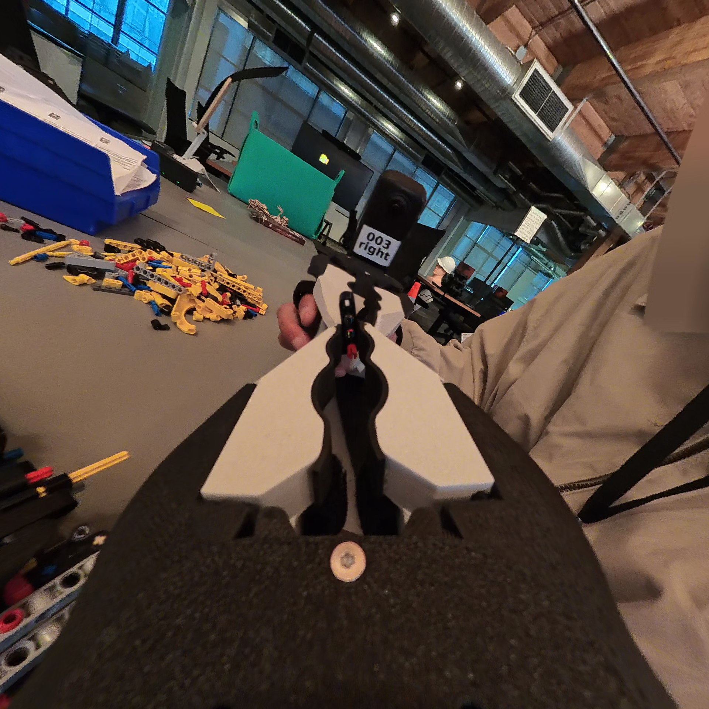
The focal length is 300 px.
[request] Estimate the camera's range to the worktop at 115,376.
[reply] 223 mm
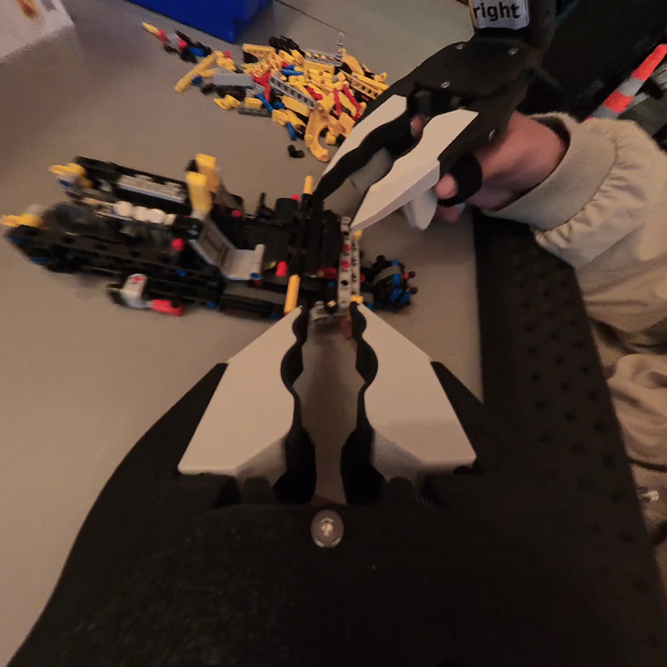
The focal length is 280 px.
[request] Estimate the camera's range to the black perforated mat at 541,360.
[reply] 206 mm
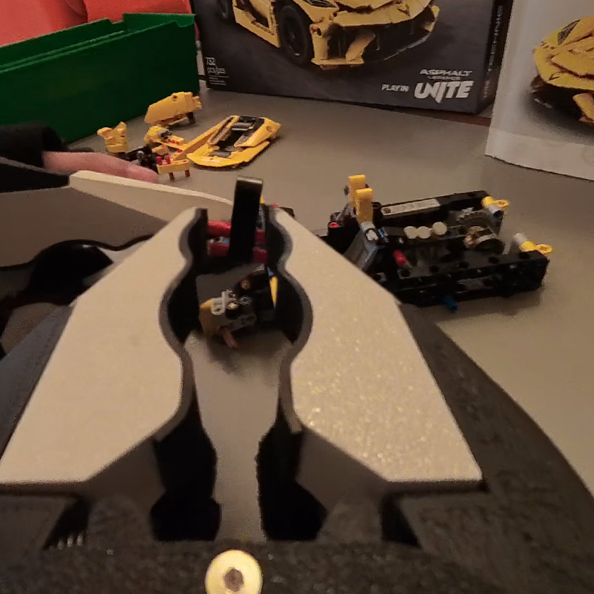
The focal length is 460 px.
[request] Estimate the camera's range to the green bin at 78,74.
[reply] 508 mm
